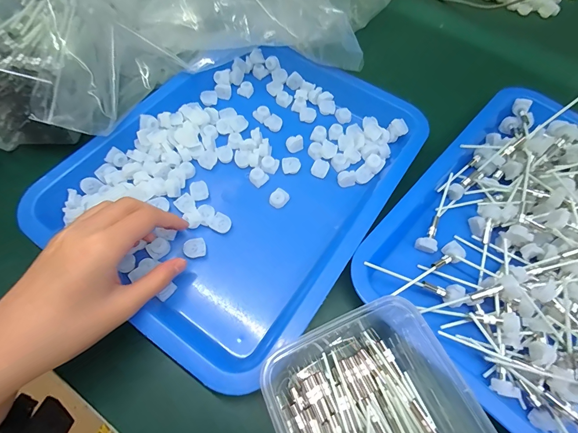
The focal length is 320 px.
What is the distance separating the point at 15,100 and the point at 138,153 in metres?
0.108

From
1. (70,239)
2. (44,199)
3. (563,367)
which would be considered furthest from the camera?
(44,199)

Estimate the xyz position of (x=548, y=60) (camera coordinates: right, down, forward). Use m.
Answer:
(0.395, -0.239, 0.492)

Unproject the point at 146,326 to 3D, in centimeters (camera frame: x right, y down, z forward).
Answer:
(-10.4, 8.0, 23.6)

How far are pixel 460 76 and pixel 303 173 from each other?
353 millimetres

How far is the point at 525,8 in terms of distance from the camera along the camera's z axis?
49.8 centimetres

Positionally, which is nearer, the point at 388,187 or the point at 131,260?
the point at 131,260

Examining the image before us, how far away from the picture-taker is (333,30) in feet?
1.019

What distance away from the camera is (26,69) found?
272 millimetres

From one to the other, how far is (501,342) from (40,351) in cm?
31.5

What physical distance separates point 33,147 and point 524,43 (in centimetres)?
67.1

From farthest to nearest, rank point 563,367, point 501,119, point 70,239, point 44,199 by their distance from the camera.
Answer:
point 501,119, point 44,199, point 563,367, point 70,239

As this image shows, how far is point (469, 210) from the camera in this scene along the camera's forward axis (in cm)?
32.3

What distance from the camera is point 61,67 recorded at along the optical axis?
283 mm

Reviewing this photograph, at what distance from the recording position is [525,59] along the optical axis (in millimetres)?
489

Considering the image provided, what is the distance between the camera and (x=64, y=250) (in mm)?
204

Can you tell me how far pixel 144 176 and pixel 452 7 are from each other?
1.713ft

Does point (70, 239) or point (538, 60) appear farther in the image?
point (538, 60)

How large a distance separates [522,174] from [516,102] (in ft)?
0.375

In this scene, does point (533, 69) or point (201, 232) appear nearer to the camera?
point (201, 232)

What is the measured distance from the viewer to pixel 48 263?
20.1 cm

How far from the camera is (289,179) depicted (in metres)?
0.332

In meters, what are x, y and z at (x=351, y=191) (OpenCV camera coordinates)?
(0.064, -0.026, 0.329)
